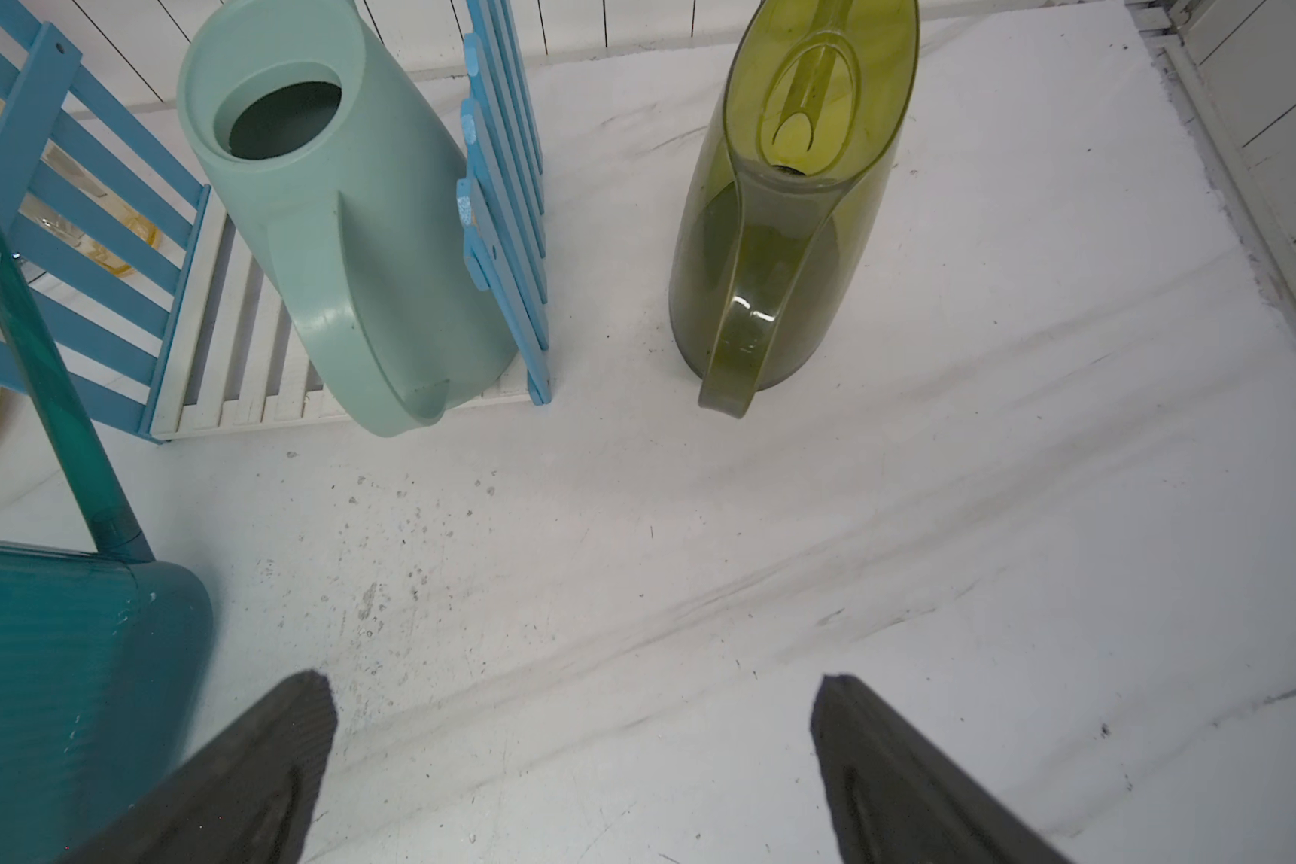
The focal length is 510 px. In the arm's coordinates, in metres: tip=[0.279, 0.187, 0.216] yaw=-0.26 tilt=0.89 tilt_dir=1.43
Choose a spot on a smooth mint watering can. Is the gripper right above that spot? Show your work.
Smooth mint watering can: pixel (324, 147)
Where the gripper would land: (632, 670)
Error right in the picture ~ -0.100 m
Error up in the picture ~ 0.169 m
Picture right, in the arm's axes = (cos(yaw), sin(yaw)) = (cos(-0.26), sin(-0.26)) = (0.966, -0.257)
Picture up, in the arm's axes = (-sin(yaw), cos(yaw)) = (0.257, 0.966)
Move = error right * picture right + error up * picture up = -0.100 * (0.966, -0.257) + 0.169 * (0.257, 0.966) = (-0.053, 0.189) m
Target = tip + move = (0.279, 0.187) + (-0.053, 0.189) = (0.226, 0.376) m
Distance to move = sqrt((-0.053)**2 + 0.189**2) = 0.196 m
Lined up (within 0.02 m)? 0.196 >= 0.02, so no
